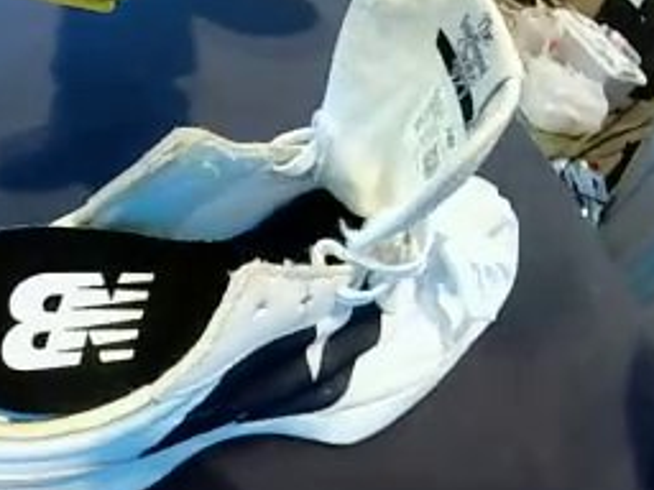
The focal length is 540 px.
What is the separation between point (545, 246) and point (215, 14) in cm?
29.8

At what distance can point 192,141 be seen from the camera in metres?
0.154

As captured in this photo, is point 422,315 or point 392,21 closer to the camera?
point 392,21

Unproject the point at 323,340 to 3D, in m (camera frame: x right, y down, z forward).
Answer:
(-0.001, 0.032, 0.181)

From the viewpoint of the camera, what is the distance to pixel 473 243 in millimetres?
202

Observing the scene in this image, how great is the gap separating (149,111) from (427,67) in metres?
0.219

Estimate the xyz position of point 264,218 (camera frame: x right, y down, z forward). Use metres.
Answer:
(-0.023, -0.010, 0.199)

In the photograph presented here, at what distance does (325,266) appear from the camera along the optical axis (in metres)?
0.154

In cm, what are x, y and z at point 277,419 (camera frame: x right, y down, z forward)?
(-1.8, 6.7, 20.0)

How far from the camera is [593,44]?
1.950 meters

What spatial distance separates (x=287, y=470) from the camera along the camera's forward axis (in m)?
0.216

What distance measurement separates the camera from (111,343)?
0.147 metres

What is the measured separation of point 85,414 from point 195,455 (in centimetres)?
9.0

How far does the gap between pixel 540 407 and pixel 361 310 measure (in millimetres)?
144

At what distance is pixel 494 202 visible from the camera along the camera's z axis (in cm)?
22.8

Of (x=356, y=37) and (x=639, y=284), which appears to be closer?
(x=356, y=37)

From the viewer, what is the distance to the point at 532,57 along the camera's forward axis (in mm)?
1962

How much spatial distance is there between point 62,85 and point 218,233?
210 mm

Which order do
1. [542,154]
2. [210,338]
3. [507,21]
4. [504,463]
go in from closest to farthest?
[210,338] → [504,463] → [542,154] → [507,21]

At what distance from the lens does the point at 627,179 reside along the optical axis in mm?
702

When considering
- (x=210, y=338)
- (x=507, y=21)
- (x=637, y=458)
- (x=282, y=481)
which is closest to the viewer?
(x=210, y=338)

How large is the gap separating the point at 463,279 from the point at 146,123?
21.2 centimetres

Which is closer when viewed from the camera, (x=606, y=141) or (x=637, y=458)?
(x=637, y=458)
